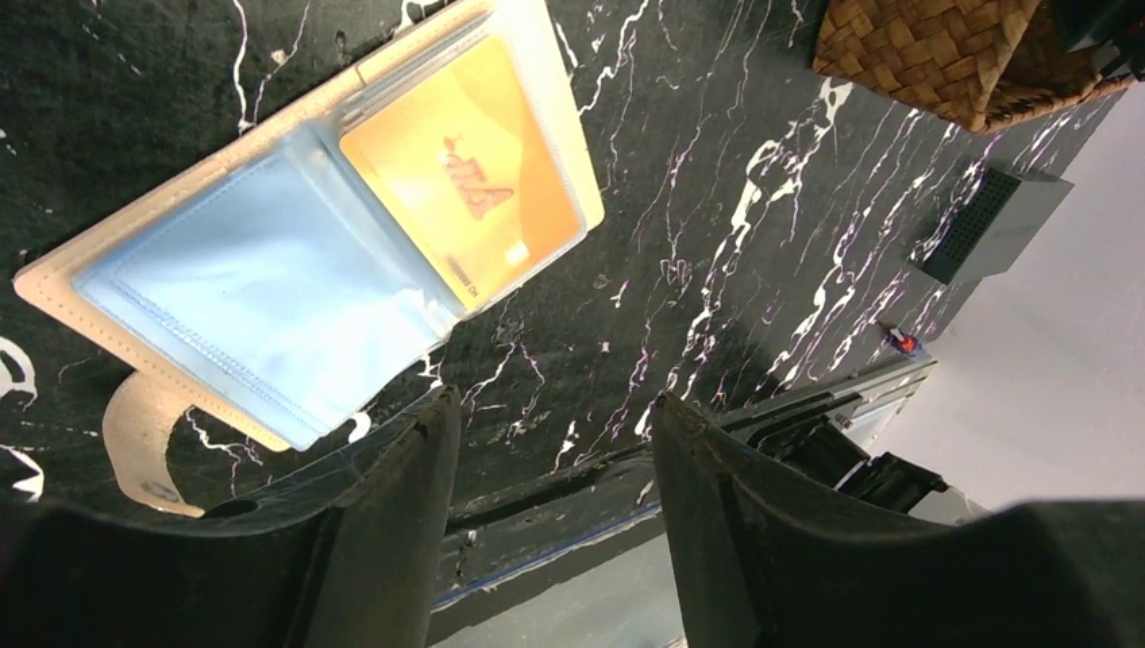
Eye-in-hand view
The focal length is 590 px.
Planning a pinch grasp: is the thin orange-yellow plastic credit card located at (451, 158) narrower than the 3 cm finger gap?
No
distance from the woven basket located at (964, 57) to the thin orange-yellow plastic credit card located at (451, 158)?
19.1 cm
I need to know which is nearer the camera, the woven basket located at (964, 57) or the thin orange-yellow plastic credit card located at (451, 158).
The thin orange-yellow plastic credit card
